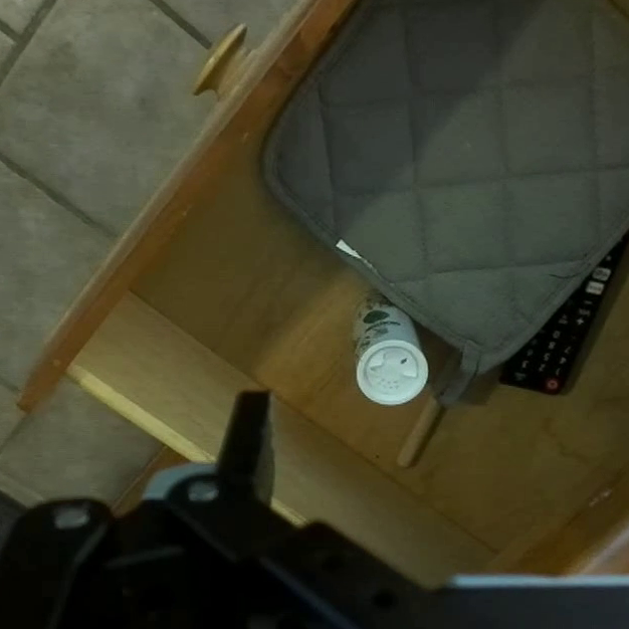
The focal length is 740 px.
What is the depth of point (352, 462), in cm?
51.8
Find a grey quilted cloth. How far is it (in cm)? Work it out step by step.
Position in the image: (485, 133)
Edges: (351, 263), (605, 0)
Apparent span = √((605 - 351)² + (263 - 0)²) = 366 px
Real span ≈ 20.4 cm
Distance from the camera = focal length · real span / apparent span = 740 · 20.4 / 366 = 41.2 cm
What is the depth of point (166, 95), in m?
1.021
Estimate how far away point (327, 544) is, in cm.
9.4
